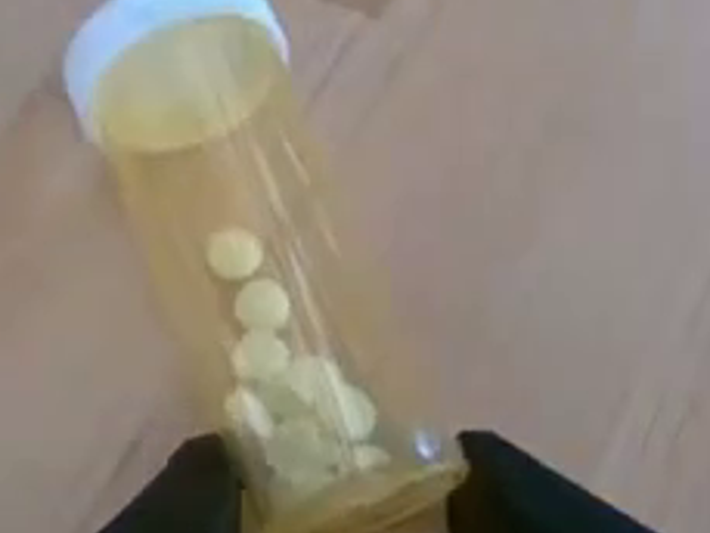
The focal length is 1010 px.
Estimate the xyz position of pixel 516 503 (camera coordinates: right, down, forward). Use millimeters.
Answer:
(14, 20, 87)

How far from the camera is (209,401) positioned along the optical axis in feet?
0.384

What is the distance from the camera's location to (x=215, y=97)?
5.22 inches

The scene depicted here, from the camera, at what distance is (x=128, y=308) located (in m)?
0.123

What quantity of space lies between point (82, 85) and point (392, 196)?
4.4cm

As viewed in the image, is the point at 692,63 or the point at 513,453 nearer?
the point at 513,453

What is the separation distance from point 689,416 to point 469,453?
1.20 inches

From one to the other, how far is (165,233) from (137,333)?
14 millimetres

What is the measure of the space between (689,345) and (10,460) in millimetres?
81

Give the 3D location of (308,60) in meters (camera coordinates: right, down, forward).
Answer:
(-0.007, -0.028, 0.139)

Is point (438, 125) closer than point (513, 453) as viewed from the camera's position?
No

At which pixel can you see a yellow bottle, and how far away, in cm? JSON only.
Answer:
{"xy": [249, 299], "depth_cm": 12.1}

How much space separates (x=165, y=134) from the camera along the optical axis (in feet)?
0.429

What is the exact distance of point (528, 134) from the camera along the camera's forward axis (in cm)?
13.4

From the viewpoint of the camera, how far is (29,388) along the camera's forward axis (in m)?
0.118

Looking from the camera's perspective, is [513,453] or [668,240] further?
[668,240]

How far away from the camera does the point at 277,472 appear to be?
110mm

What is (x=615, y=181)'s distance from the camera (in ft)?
0.431
